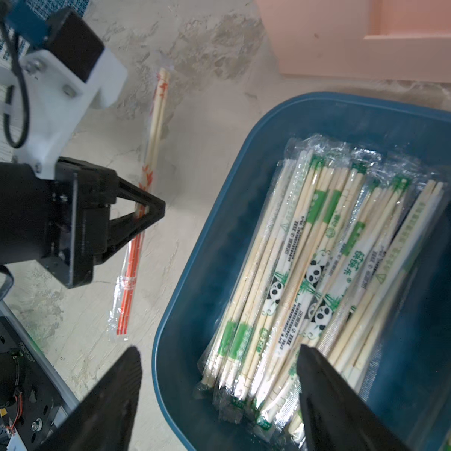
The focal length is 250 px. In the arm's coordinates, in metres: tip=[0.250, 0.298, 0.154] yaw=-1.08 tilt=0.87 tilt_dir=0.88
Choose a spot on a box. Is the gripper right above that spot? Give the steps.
Box: pixel (372, 102)
Spot straight below the gripper: (287, 340)
Offset right in the image ~ 0.077 m
Offset up in the image ~ 0.139 m
Image right, in the arm's axes = (cos(yaw), sin(yaw)) = (cos(-1.08), sin(-1.08)) = (0.471, -0.882)
Image up, in the arm's axes = (-sin(yaw), cos(yaw)) = (0.882, 0.471)
Move = offset right * image right + offset up * image up = 0.077 * (0.471, -0.882) + 0.139 * (0.882, 0.471) = (0.159, -0.002) m
New position = tip + move = (0.250, 0.298) + (0.159, -0.002) = (0.409, 0.296) m
Distance to move = sqrt(0.159**2 + (-0.002)**2) = 0.159 m
Lined up (within 0.02 m)? 0.159 >= 0.02, so no
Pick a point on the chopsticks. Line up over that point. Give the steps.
Chopsticks: pixel (313, 253)
Spot straight below the gripper: (287, 340)
Offset right in the image ~ 0.027 m
Offset up in the image ~ 0.063 m
Image right, in the arm's axes = (cos(yaw), sin(yaw)) = (cos(-1.08), sin(-1.08)) = (0.471, -0.882)
Image up, in the arm's axes = (-sin(yaw), cos(yaw)) = (0.882, 0.471)
Move = offset right * image right + offset up * image up = 0.027 * (0.471, -0.882) + 0.063 * (0.882, 0.471) = (0.068, 0.006) m
New position = tip + move = (0.250, 0.298) + (0.068, 0.006) = (0.318, 0.304) m
Distance to move = sqrt(0.068**2 + 0.006**2) = 0.068 m
Lined up before moving (within 0.02 m)? 0.068 >= 0.02, so no
